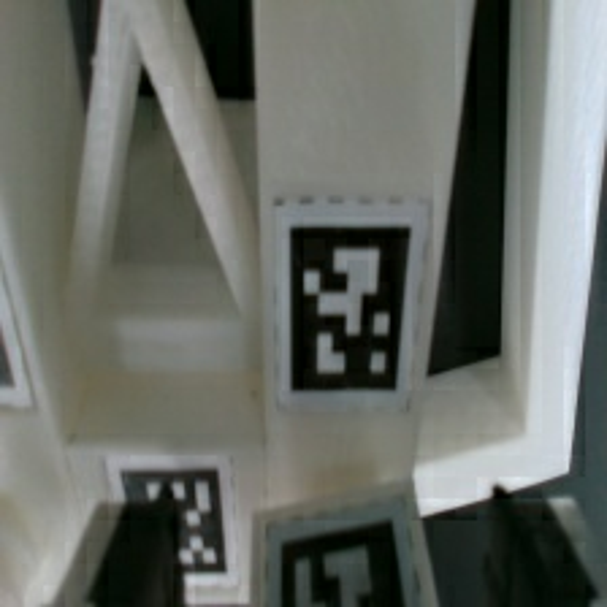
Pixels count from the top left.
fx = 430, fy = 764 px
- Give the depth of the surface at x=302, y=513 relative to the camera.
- About 7.0 centimeters from the camera.
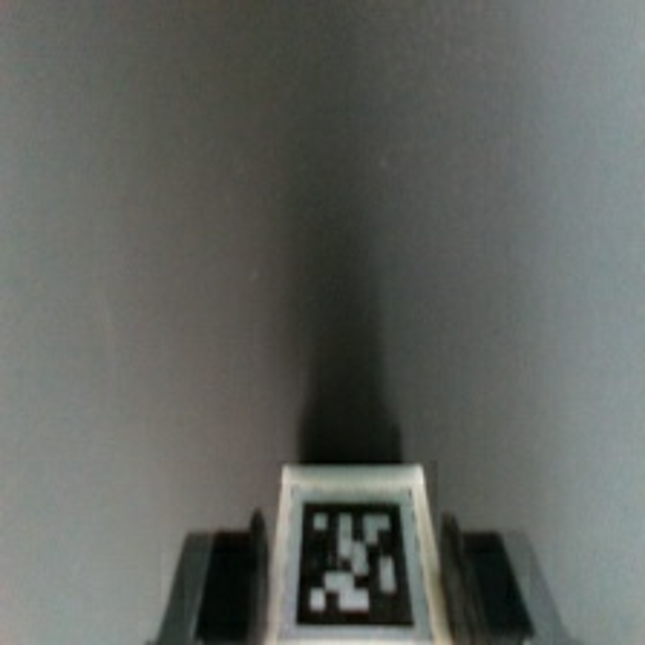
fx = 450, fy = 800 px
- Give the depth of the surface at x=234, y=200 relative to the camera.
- About 11.3 centimeters from the camera.
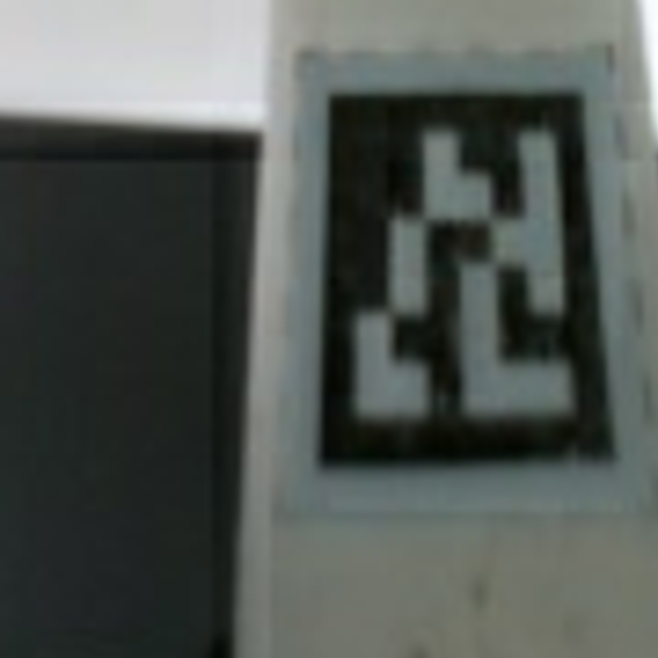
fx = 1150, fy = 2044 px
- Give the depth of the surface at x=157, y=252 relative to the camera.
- About 21.7 centimeters from the camera.
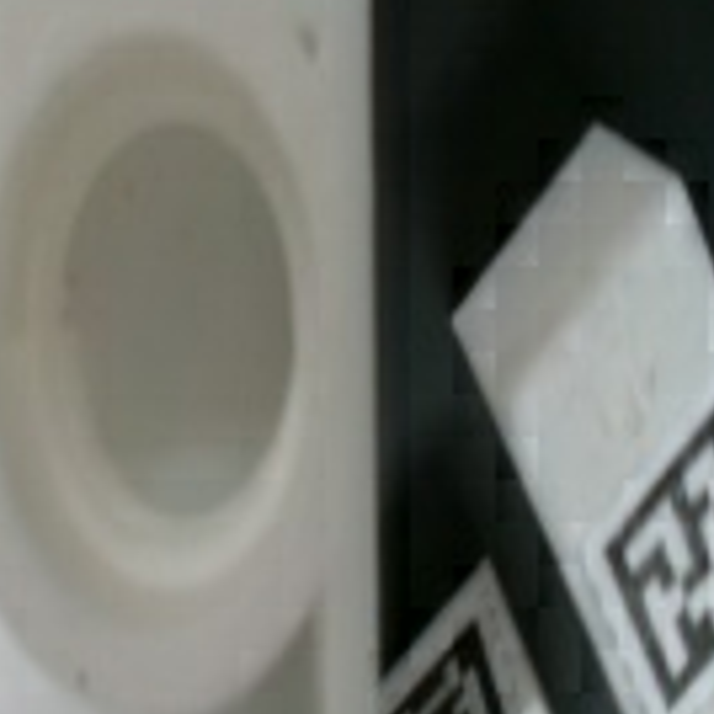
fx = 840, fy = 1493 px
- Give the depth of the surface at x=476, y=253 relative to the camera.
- About 14.9 centimeters from the camera.
